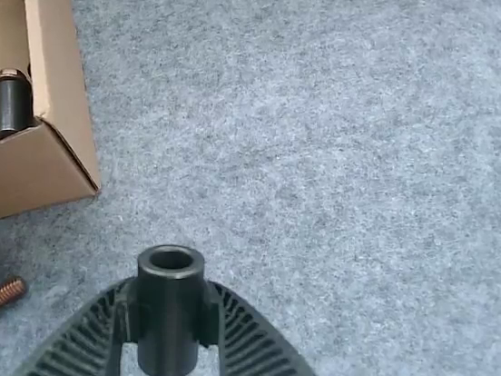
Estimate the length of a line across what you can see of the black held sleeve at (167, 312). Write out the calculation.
True size ≈ 1.7 cm
Opposite edges: (140, 315), (201, 309)
Size in the image = √((201 - 140)² + (315 - 309)²) = 61 px
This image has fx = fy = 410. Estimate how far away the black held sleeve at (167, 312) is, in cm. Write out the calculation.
Distance = focal length · true size / size in the image = 410 · 1.7 / 61 = 11.4 cm
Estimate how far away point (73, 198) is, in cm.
20.0
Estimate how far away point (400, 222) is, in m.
0.187
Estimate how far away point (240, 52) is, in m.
0.231
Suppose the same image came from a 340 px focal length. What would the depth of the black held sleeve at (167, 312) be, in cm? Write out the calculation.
Distance = focal length · true size / size in the image = 340 · 1.7 / 61 = 9.5 cm
